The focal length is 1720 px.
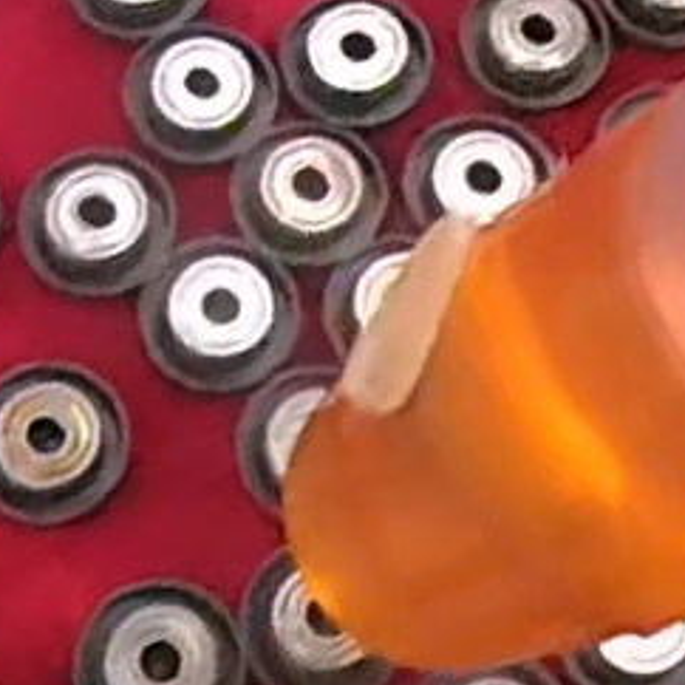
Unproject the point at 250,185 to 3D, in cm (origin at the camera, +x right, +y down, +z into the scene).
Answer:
(-2.0, -3.4, 37.4)

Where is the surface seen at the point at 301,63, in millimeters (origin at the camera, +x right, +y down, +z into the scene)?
(-9, -63, 385)

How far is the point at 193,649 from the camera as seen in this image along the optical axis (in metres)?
0.34

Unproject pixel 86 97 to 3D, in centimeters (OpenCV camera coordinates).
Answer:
(-5.7, -5.5, 38.0)

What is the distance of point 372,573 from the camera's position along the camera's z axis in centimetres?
24.7

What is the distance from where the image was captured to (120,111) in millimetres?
379

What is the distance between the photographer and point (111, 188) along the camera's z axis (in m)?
0.37

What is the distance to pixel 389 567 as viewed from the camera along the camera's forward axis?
24.4 cm

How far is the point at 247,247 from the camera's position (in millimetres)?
369

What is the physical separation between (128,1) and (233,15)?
0.02 meters

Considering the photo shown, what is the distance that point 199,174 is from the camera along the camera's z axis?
0.38 meters

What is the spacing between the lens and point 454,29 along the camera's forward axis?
39.1 centimetres

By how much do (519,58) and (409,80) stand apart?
2.6 centimetres

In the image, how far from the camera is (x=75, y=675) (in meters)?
0.34
